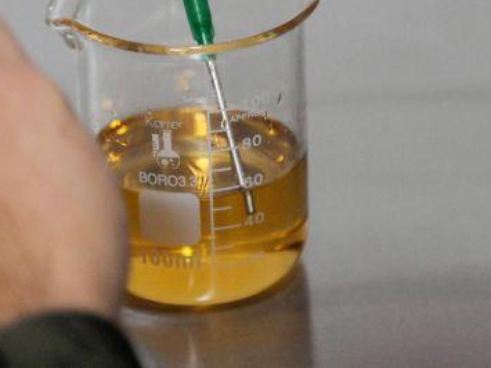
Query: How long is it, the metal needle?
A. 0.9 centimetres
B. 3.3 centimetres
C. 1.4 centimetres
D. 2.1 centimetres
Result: B
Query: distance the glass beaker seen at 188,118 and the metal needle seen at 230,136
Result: 0.9 centimetres
